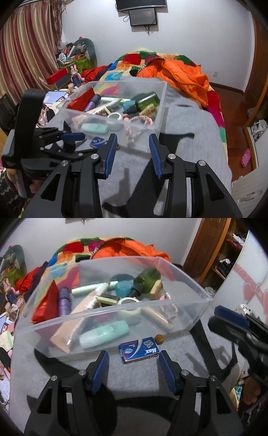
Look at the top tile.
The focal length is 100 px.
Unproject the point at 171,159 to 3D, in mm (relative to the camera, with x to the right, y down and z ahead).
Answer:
(32, 38, 72)

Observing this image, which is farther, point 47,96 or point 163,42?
point 163,42

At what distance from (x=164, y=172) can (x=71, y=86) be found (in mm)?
1241

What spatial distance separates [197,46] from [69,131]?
6.042 ft

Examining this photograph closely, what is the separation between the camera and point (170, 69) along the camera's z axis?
409mm

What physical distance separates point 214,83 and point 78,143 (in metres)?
2.135

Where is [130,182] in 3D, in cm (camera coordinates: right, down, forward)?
(-0.2, 11.6, 14.0)

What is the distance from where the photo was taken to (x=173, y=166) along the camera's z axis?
6.5 cm

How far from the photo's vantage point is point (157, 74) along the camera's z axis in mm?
479

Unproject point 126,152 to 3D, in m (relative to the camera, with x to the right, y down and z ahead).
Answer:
(-0.010, 0.078, 0.189)

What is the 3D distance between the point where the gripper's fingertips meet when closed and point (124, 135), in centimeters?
4.2

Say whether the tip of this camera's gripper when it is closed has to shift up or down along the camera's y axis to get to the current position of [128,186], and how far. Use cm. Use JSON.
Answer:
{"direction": "down", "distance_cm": 8.4}

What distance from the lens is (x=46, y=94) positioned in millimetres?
784

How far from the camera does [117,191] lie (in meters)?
0.127

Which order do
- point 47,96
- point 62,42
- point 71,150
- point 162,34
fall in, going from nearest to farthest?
point 71,150, point 47,96, point 162,34, point 62,42

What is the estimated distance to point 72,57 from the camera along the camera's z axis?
1.400 m

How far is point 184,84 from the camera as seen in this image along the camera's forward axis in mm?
363

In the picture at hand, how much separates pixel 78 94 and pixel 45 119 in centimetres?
66.8

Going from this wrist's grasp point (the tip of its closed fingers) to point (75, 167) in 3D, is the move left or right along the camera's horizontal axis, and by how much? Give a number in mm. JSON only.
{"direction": "left", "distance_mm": 47}

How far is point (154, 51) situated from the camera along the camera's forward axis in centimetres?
144.2

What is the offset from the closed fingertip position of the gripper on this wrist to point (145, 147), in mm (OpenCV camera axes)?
(22, 26, 44)

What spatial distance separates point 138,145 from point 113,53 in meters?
1.854

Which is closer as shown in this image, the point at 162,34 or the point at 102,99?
the point at 102,99

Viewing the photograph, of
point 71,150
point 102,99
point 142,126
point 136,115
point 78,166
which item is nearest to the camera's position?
point 78,166

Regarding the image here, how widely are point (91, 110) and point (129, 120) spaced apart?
0.134m

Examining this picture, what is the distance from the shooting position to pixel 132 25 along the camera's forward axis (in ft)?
3.782
